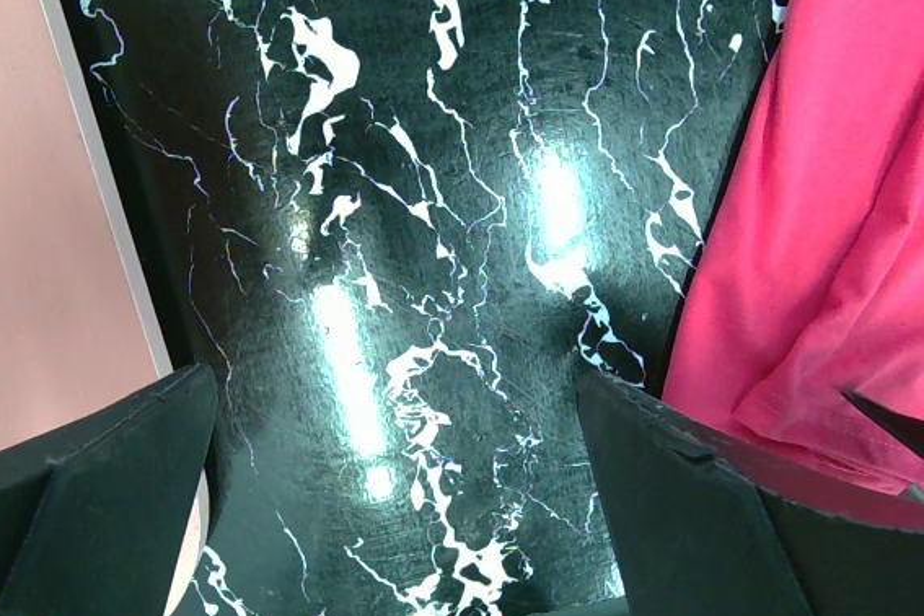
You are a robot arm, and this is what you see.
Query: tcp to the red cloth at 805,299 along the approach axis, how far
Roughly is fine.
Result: 0.11 m.
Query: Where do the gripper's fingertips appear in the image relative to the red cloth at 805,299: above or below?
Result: Below.
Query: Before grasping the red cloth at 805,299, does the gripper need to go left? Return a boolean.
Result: False
